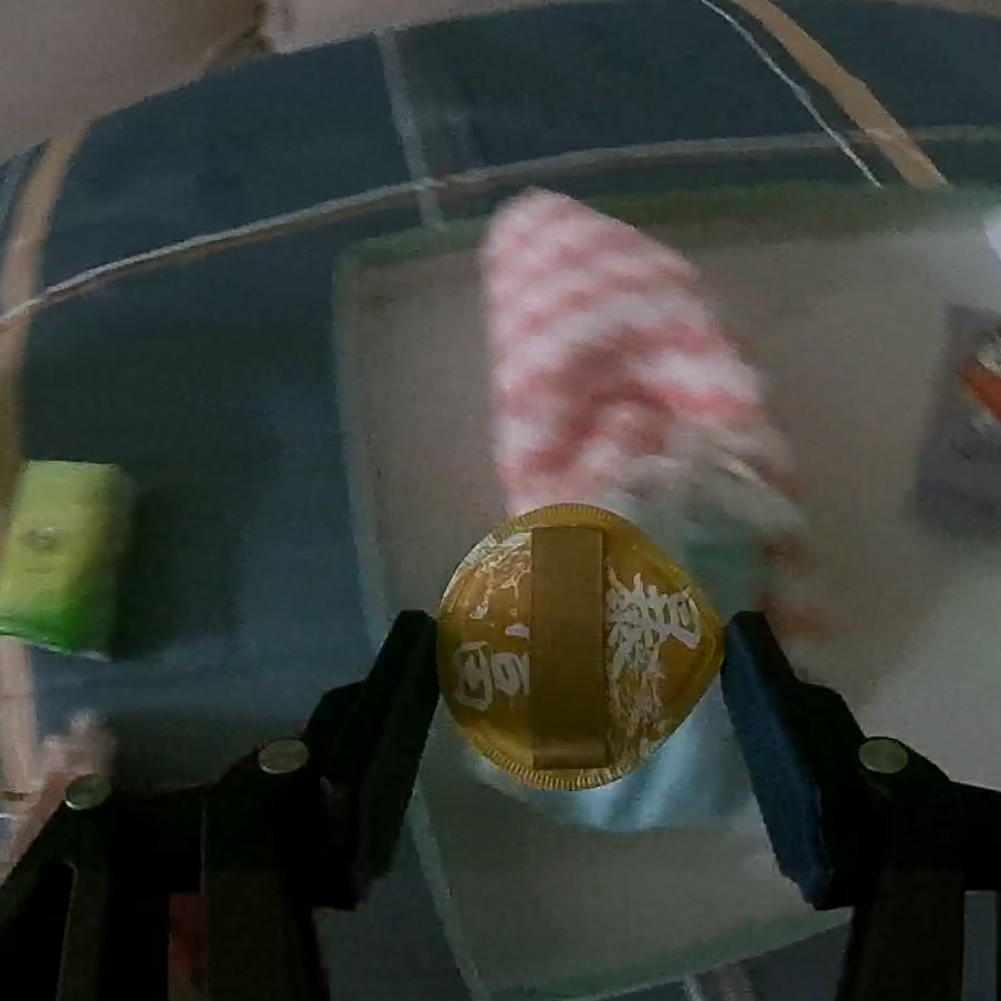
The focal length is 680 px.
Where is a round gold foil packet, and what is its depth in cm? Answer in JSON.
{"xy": [575, 644], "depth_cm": 11.0}
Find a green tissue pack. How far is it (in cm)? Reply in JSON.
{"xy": [71, 510], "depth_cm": 17.7}
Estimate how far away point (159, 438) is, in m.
0.211
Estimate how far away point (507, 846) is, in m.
0.168
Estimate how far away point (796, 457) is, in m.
0.220
